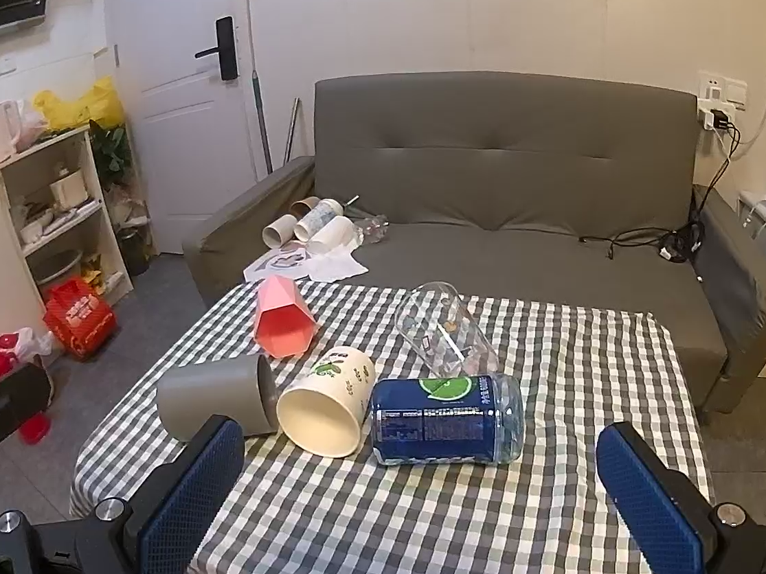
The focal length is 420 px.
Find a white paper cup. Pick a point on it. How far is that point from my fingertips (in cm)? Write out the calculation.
Where the fingertips would meet: pixel (425, 415), depth ≈ 12.9 cm
White paper cup: pixel (328, 411), depth ≈ 32.8 cm
Ahead = object depth - fingertip depth = 32.8 - 12.9 = 19.9 cm
Right of the fingertips ≈ -7.6 cm
Down from the fingertips ≈ 5.4 cm
Total distance = sqrt(ahead^2 + right^2 + down^2) = sqrt(19.9^2 + (-7.6)^2 + 5.4^2) = 22.0 cm
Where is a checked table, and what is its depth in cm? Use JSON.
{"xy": [423, 545], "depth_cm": 26.3}
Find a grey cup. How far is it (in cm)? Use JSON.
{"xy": [213, 397], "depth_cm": 31.6}
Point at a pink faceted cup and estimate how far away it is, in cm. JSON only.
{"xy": [284, 315], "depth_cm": 43.7}
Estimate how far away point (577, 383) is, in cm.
39.3
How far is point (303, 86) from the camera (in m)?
1.312
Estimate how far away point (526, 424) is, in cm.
35.6
